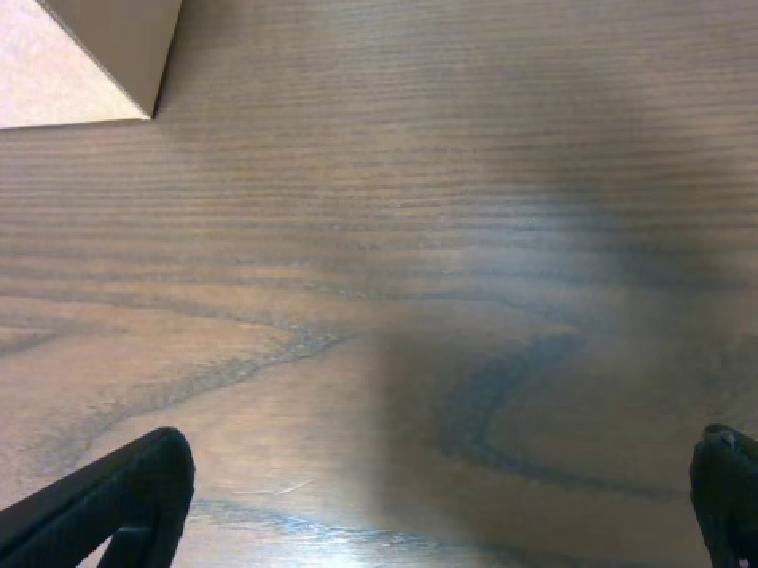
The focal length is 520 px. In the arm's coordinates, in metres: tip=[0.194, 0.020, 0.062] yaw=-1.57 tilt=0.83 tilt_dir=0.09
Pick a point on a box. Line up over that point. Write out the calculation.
Box: at (46, 59)
Where the gripper would land: (460, 481)
Error right in the picture: about -0.155 m
Error up in the picture: about 0.148 m
Picture right, in the arm's axes = (cos(yaw), sin(yaw)) = (cos(-1.57), sin(-1.57)) = (0.001, -1.000)
Picture up, in the arm's axes = (-sin(yaw), cos(yaw)) = (1.000, 0.001)
Move = error right * picture right + error up * picture up = -0.155 * (0.001, -1.000) + 0.148 * (1.000, 0.001) = (0.148, 0.155) m
Target = tip + move = (0.194, 0.020) + (0.148, 0.155) = (0.342, 0.175) m
Length of the move = sqrt(0.148^2 + 0.155^2) = 0.214 m
Lined up to begin with (within 0.02 m)? 0.214 >= 0.02, so no
